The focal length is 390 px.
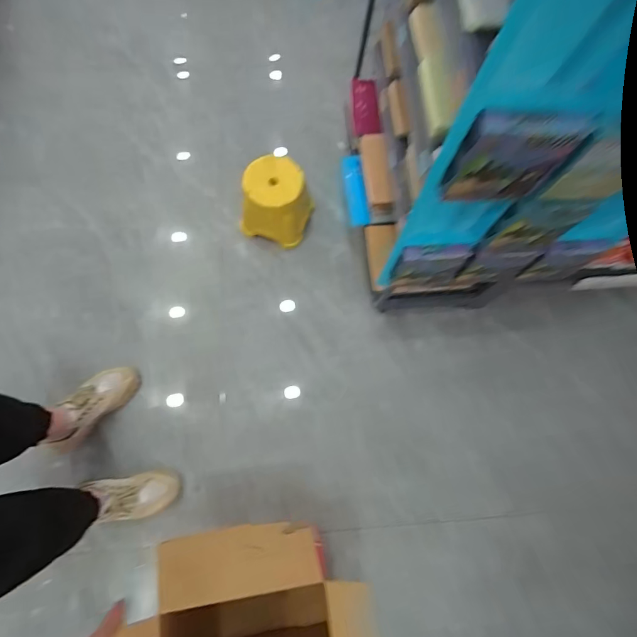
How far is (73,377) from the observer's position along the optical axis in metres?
1.055

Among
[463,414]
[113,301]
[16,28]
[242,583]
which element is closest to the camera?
[242,583]

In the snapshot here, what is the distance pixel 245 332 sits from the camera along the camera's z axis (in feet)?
3.746

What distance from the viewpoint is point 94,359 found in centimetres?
108.4

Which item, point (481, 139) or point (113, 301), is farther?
point (113, 301)

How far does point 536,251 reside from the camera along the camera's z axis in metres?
0.608

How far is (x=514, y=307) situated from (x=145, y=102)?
132.0 cm

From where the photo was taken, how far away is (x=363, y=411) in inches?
41.59

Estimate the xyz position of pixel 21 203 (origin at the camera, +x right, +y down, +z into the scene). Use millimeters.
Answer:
(-891, -346, 1172)

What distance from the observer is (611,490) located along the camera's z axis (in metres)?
1.186

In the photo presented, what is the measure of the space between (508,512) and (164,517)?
33.85 inches

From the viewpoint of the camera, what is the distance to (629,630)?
101.7 centimetres

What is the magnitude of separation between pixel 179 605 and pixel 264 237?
880 mm

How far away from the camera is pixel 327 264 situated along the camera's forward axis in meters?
1.145

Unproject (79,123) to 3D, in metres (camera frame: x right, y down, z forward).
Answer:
(-0.804, -0.656, 1.312)

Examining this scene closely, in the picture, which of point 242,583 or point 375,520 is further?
point 375,520

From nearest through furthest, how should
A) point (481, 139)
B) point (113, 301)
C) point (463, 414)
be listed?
point (481, 139) → point (463, 414) → point (113, 301)

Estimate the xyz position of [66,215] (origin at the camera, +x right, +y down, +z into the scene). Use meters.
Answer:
(-0.772, -0.316, 1.195)

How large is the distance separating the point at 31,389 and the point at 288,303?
708mm

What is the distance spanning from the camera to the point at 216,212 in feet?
3.869

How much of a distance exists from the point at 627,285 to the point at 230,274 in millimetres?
1113

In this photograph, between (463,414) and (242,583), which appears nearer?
(242,583)

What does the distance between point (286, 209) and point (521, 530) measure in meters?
1.011
